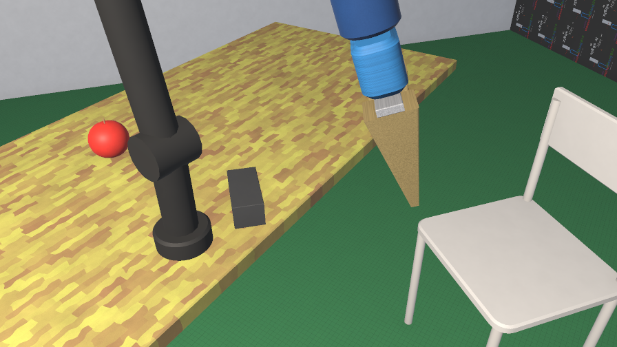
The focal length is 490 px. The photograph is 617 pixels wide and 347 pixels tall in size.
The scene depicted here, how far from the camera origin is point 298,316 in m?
1.805

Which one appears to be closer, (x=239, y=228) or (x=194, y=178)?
(x=239, y=228)

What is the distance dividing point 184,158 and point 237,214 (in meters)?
0.153

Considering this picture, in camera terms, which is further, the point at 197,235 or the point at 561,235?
the point at 561,235

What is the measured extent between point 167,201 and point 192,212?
0.147ft

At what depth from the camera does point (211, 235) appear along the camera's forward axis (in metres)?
0.754

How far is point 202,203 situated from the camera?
844 mm

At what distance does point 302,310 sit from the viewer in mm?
1828

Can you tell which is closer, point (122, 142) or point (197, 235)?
point (197, 235)

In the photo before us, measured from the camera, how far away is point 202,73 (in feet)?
4.249

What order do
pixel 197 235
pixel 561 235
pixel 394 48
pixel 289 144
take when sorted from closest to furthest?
pixel 394 48
pixel 197 235
pixel 289 144
pixel 561 235

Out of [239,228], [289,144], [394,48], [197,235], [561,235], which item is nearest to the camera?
[394,48]

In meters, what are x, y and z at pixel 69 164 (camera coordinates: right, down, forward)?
(-0.456, -0.016, 0.946)

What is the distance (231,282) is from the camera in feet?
2.390

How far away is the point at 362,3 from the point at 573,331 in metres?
1.806

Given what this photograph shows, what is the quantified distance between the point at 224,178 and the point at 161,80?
31.5cm

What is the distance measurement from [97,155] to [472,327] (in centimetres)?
139.6

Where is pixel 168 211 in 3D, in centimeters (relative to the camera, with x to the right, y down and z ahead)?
(-19.8, 5.4, 69.8)

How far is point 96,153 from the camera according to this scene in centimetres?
94.3

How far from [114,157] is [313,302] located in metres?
1.112

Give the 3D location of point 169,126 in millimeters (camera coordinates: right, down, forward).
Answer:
(-179, -60, 634)

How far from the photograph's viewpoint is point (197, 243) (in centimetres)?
72.1

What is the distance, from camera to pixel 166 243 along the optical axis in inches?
28.09
